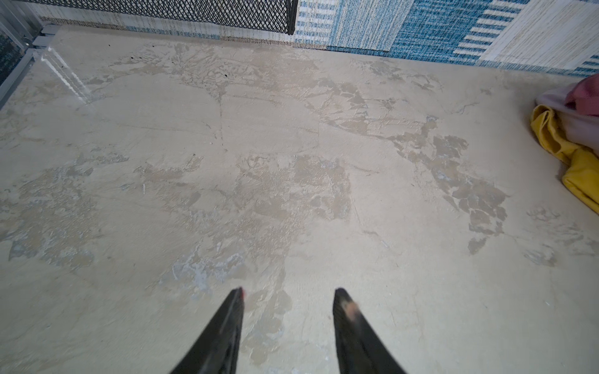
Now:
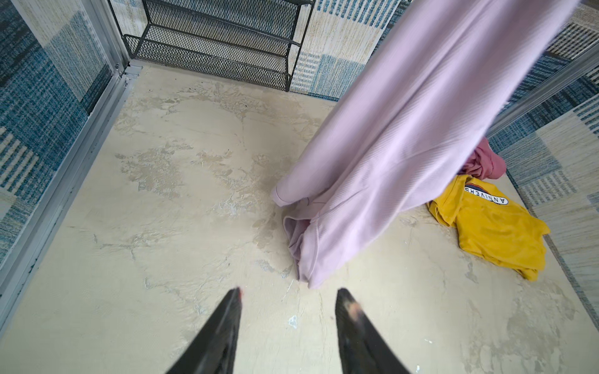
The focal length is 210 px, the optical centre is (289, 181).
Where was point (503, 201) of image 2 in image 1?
out of view
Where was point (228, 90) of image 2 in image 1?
[197, 54]
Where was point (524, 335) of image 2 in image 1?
out of view
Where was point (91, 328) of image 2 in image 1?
out of view
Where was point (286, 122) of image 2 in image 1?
[295, 95]
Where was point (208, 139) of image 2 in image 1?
[158, 139]
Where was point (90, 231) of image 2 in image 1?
out of view
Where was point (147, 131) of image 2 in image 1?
[48, 136]
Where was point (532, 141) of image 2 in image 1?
out of view
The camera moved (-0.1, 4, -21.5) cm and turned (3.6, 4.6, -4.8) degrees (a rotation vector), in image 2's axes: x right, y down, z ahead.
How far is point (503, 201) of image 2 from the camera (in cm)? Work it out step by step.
Same point in image 1: out of view, so can't triangulate
Depth ≈ 55.8 cm
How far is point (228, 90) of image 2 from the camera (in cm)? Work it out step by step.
Same point in image 1: (197, 54)
Lens distortion: small, but non-square pixels can throw off triangulation
Depth ≈ 55.4 cm
